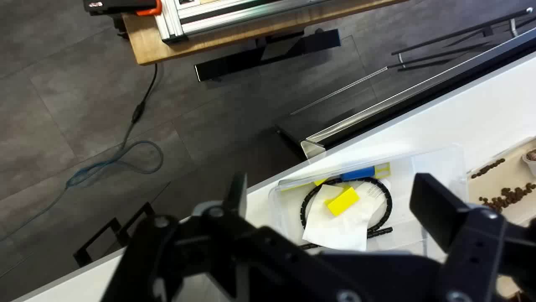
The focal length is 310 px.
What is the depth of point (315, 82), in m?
1.441
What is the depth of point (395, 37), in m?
1.432
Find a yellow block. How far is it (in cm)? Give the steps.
Location: (339, 204)
Edge pixels: (329, 209), (355, 191)
Size in pixels = sqrt((355 - 329)**2 + (209 - 191)**2) = 32 px
Physical size ~ 6.0 cm
Depth = focal length * physical size / size in pixels = 310 * 6.0 / 32 = 58.1 cm
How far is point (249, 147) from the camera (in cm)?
148.1
